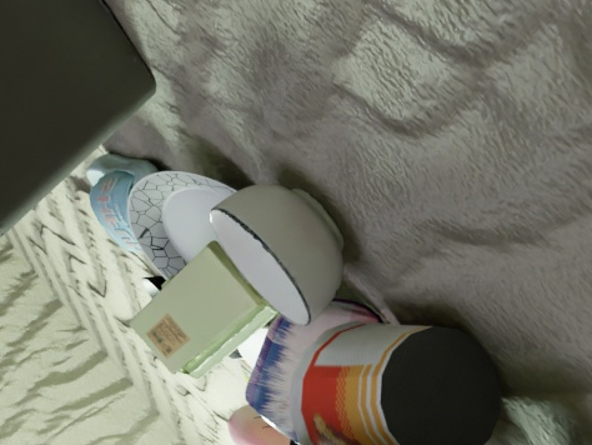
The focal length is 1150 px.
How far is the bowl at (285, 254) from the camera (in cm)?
86.7
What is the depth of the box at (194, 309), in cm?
101.2
